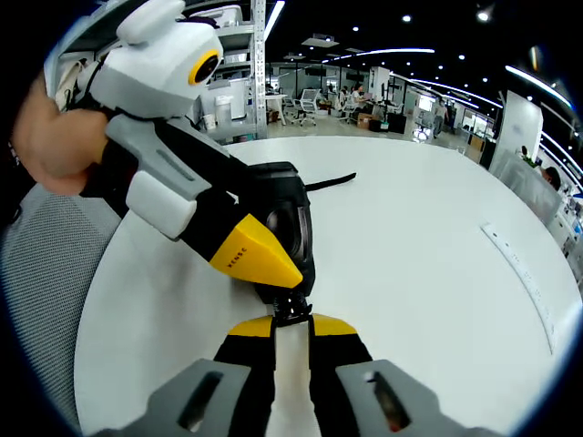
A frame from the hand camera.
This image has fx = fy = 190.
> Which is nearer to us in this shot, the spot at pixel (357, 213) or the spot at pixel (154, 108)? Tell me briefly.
Going with the spot at pixel (154, 108).
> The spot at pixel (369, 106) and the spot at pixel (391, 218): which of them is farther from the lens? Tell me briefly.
My answer is the spot at pixel (369, 106).
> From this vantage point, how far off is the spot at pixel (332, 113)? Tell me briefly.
Its depth is about 471.7 cm.
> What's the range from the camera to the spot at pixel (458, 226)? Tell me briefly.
About 20.8 cm from the camera.
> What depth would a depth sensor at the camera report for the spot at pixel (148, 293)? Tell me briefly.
The spot at pixel (148, 293) sits about 13.4 cm away.
